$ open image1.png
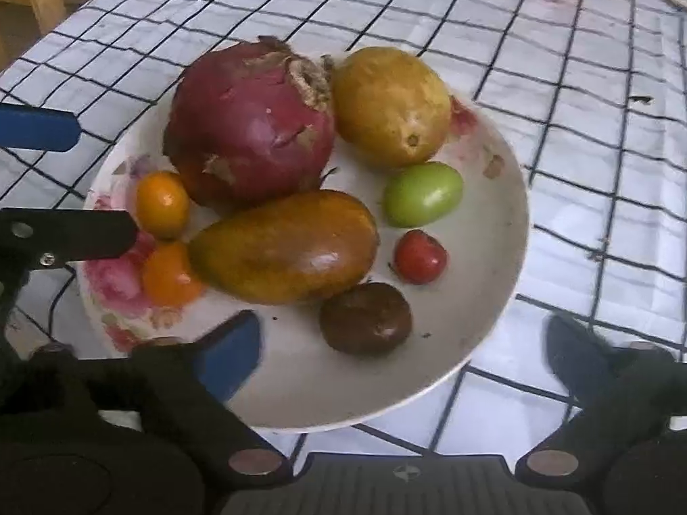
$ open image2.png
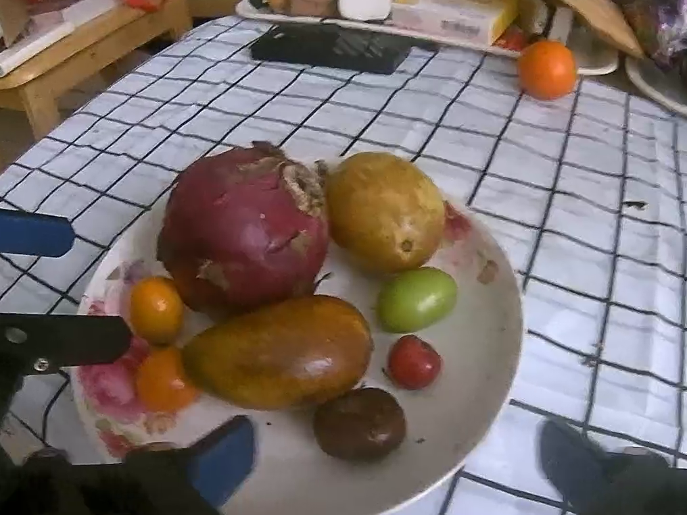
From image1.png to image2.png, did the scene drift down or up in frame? down
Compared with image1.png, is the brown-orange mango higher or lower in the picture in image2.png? lower
